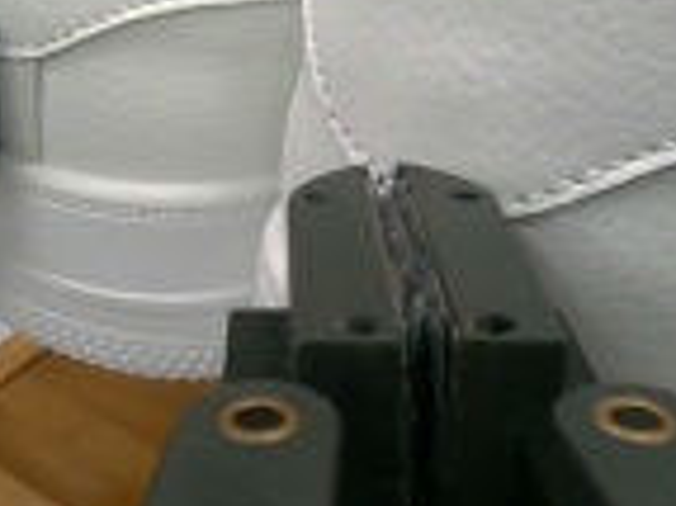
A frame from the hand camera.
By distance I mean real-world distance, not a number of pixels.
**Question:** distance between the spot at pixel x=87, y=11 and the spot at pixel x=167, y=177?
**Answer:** 3.2 centimeters

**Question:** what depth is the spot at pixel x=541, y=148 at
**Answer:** 10.9 centimeters

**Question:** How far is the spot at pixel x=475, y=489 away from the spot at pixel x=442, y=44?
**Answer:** 6.6 centimeters

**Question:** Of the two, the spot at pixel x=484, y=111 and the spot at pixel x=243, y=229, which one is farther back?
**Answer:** the spot at pixel x=243, y=229

